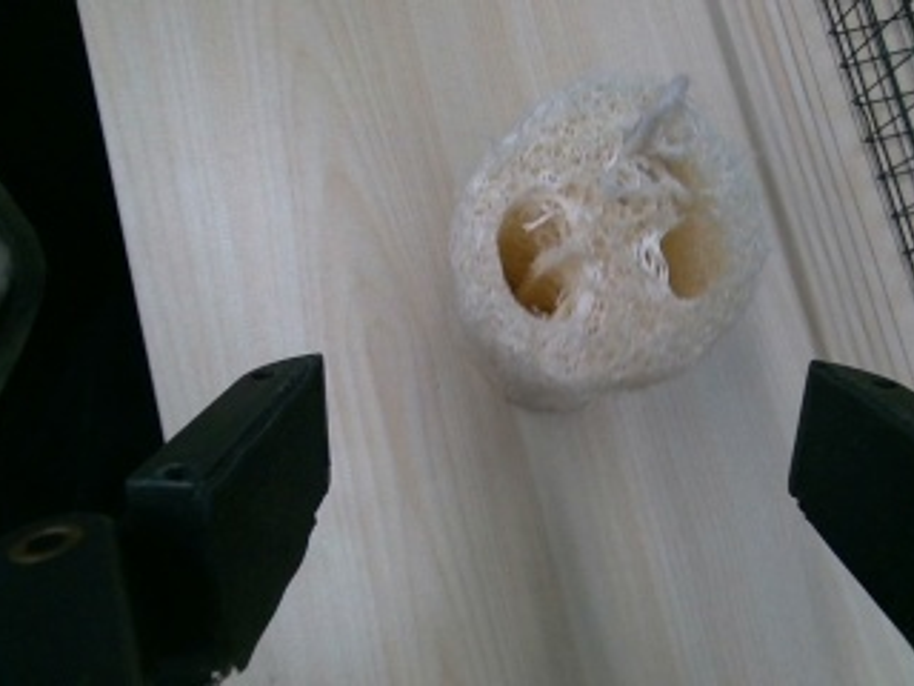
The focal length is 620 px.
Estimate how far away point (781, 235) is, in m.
0.202
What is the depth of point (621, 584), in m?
0.189
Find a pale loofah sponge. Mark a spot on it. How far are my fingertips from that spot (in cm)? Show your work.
Where the fingertips would meet: at (547, 390), depth ≈ 11.2 cm
Pale loofah sponge: at (606, 250), depth ≈ 12.5 cm
Forward = object depth - fingertip depth = 12.5 - 11.2 = 1.3 cm
Right of the fingertips ≈ 1.3 cm
Down from the fingertips ≈ -2.7 cm
Total distance = √(forward² + right² + down²) = √(1.3² + 1.3² + (-2.7)²) = 3.3 cm
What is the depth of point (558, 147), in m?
0.124
